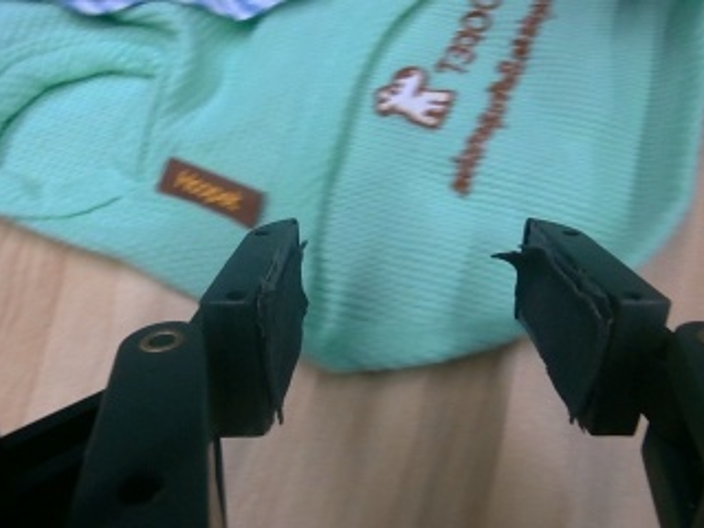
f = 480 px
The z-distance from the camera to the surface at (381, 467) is 11 centimetres.
